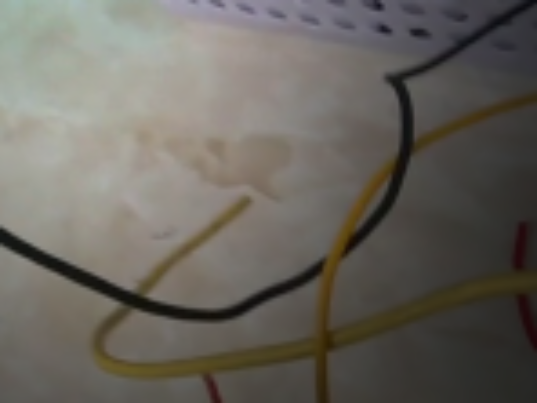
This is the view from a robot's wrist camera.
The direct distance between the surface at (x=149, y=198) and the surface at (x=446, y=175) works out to 12.2 cm.
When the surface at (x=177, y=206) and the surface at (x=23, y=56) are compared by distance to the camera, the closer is the surface at (x=177, y=206).
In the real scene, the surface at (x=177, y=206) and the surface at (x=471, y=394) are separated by 13.7 cm, point to point.
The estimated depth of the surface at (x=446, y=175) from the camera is 27.9 cm.
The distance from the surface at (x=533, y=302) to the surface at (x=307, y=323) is 7.7 cm.
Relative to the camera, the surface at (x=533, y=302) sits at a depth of 25.0 cm.
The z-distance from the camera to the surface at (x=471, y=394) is 24.5 cm.
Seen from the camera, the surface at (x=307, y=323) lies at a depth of 27.3 cm.
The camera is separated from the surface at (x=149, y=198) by 31.9 cm.
